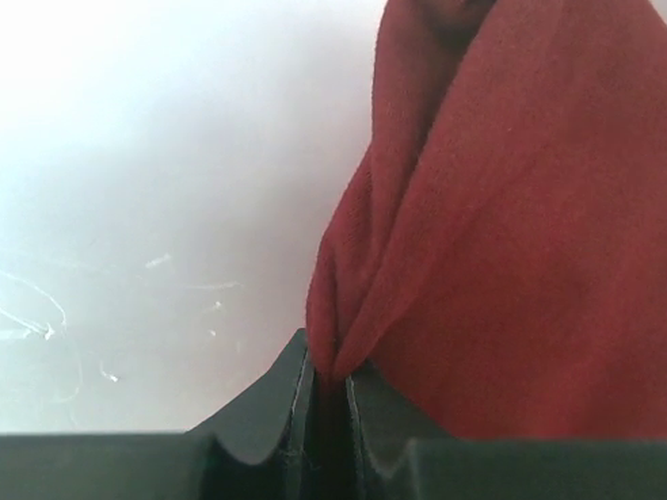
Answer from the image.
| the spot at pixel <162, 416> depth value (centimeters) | 17.1 |
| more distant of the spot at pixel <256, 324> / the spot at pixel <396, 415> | spot at pixel <256, 324> |
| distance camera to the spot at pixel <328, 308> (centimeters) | 11.0 |
